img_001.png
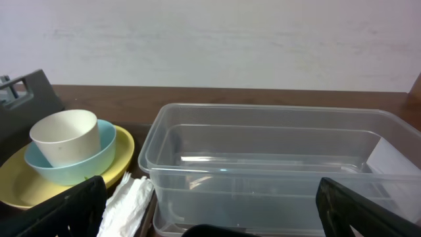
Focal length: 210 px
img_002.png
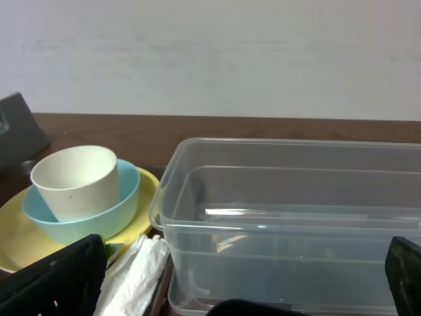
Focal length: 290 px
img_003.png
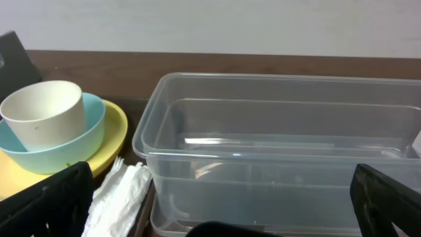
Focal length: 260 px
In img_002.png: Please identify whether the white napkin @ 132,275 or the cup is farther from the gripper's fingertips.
The cup.
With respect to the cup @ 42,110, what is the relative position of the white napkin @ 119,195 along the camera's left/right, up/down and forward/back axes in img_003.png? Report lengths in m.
Right: 0.124 meters, down: 0.077 meters, back: 0.070 meters.
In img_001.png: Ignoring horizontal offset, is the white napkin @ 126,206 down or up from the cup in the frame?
Down.
